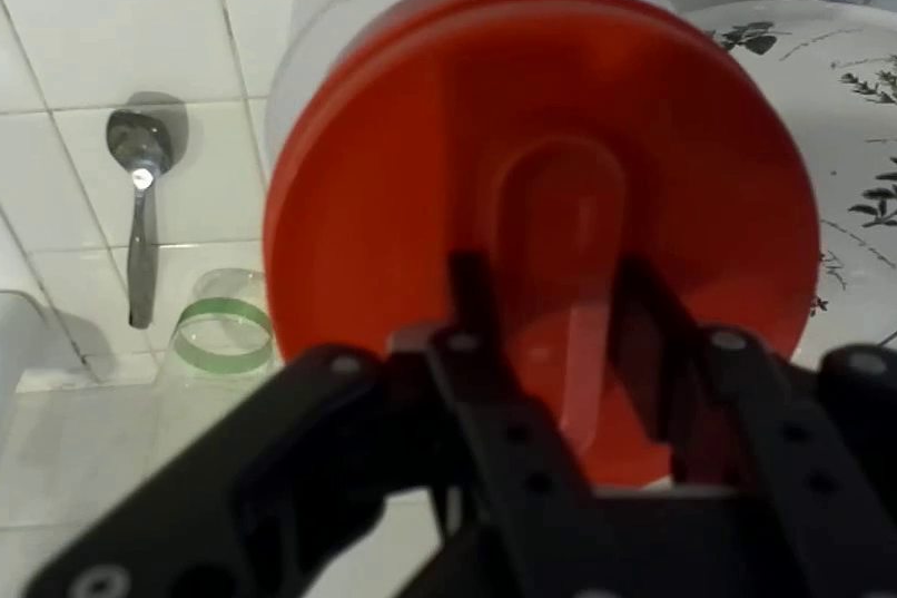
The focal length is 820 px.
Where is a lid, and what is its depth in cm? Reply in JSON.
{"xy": [536, 129], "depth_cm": 14.8}
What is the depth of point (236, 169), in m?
0.495
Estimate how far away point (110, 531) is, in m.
0.088
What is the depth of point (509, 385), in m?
0.113
